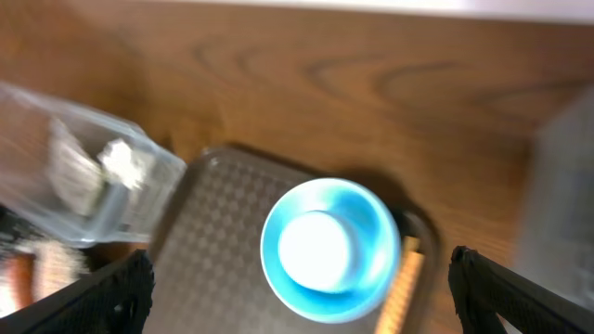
Question: How wide is the small white cup at pixel (318, 247), so I know how far to open the claw? Roughly is fine.
Answer: 61 millimeters

